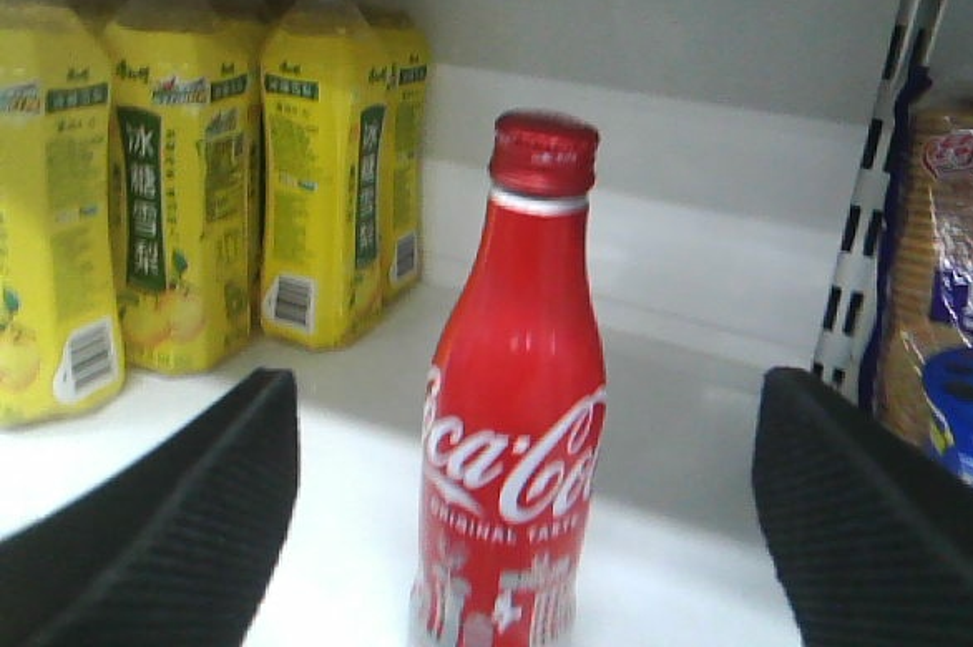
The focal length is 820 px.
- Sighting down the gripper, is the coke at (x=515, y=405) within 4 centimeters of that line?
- No
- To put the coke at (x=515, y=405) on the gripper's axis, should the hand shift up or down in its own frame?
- Down
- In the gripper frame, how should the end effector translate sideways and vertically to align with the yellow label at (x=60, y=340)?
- Left: 20.6 centimeters, down: 10.8 centimeters
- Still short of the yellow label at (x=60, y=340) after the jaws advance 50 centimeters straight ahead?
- No
